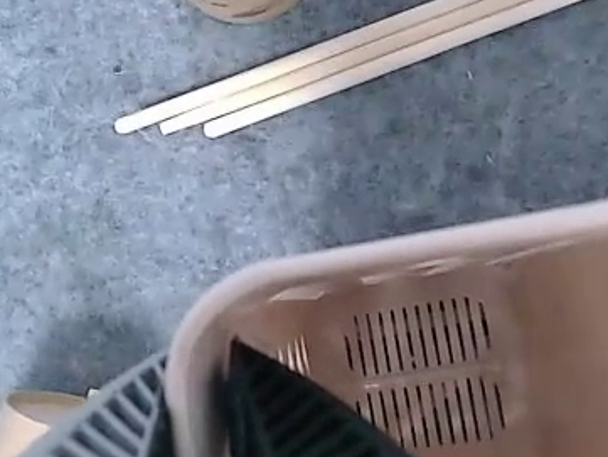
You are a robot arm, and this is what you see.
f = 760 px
The depth of the point at (9,353) is 10.6 in.
The depth of the point at (256,284) is 4.1 in.
The depth of the point at (553,348) is 7.2 in.
The depth of the point at (201,368) is 4.4 in.
